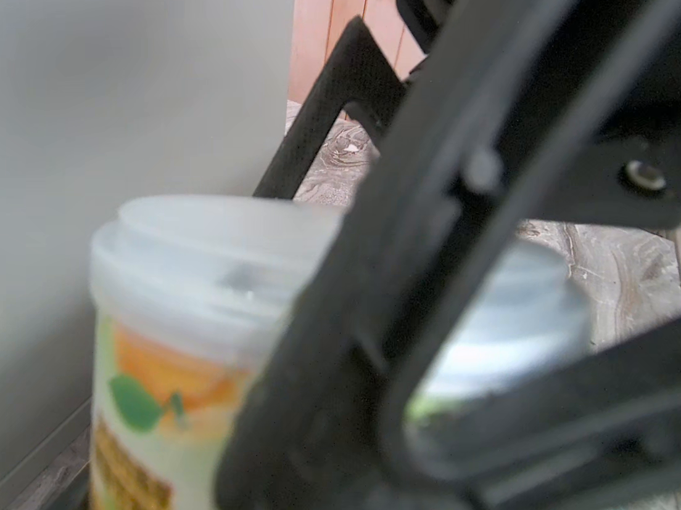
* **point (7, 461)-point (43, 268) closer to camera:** Point (43, 268).
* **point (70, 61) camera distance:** 15.7 centimeters.
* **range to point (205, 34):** 21.9 centimeters.
